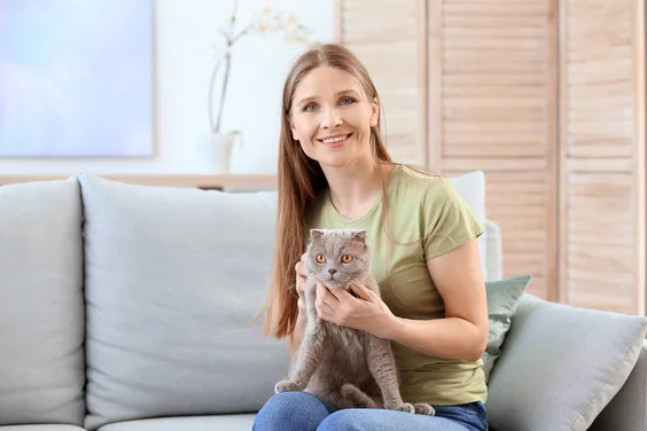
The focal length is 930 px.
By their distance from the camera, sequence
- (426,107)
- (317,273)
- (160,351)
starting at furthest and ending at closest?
(426,107) > (160,351) > (317,273)

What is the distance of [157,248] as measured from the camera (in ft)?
7.31

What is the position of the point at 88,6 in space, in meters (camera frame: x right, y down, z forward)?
(-1.13, -1.00, 4.44)

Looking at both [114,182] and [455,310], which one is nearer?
[455,310]

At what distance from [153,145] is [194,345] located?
2498 millimetres

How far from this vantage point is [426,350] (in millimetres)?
1670

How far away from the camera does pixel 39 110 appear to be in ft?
14.5

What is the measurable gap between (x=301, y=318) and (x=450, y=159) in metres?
2.58

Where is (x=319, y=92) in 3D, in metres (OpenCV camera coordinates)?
(-0.01, -0.23, 1.76)

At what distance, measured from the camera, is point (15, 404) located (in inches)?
83.0

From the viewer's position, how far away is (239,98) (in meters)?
4.65

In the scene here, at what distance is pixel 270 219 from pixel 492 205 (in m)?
2.14

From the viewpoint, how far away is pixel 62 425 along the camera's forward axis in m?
2.11

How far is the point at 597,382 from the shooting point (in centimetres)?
184

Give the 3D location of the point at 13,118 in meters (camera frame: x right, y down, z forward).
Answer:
(-1.48, -0.46, 4.41)

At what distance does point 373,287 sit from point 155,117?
10.2ft

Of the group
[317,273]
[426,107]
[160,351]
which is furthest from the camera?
[426,107]

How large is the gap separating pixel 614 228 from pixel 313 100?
2.71 meters

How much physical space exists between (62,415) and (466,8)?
9.20 ft

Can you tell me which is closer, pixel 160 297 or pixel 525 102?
pixel 160 297

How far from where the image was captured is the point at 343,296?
62.4 inches

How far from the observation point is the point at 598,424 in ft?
6.39

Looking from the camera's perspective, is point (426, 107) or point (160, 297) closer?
point (160, 297)
